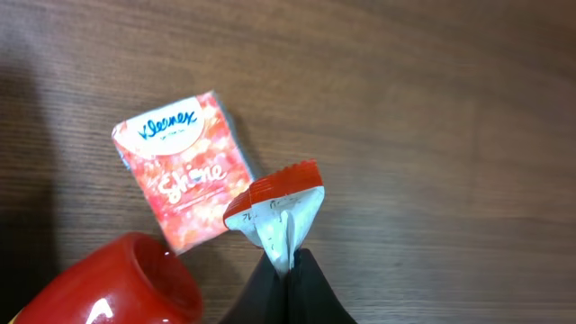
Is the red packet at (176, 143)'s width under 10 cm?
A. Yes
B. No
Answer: A.
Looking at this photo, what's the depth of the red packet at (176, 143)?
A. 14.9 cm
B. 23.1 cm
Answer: A.
